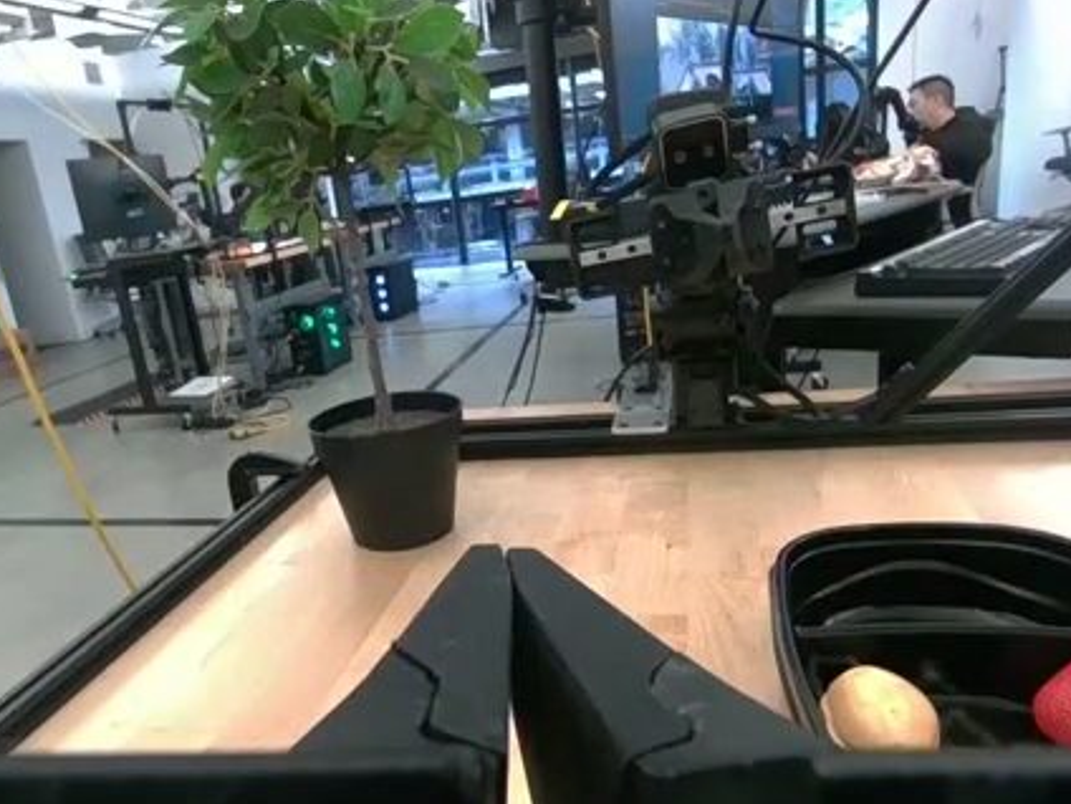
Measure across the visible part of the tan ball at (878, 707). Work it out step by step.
Physical span ≈ 4.2 cm
Edges: (822, 707), (933, 707)
Apparent span = 933 − 822 = 111 px
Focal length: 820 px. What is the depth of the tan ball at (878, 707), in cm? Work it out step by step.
Depth = focal length × physical span / apparent span = 820 × 4.2 / 111 = 31.0 cm
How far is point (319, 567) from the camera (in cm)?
61.2
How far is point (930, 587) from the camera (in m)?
0.420
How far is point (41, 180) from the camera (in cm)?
608.6
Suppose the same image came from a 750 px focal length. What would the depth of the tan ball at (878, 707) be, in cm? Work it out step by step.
Depth = focal length × physical span / apparent span = 750 × 4.2 / 111 = 28.4 cm
